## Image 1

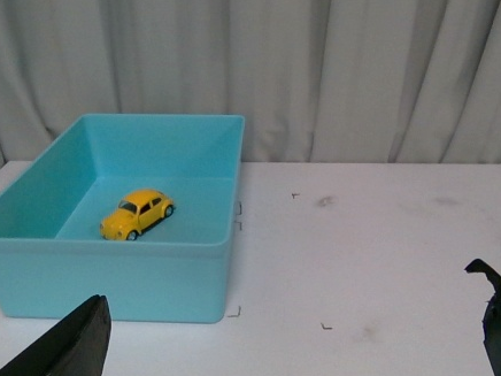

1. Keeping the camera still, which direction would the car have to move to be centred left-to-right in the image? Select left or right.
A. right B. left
A
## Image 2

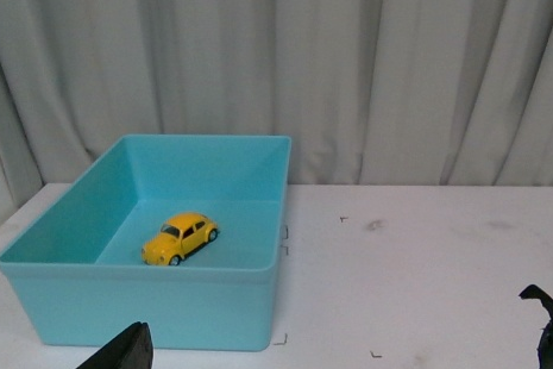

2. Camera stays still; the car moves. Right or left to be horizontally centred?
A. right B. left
A
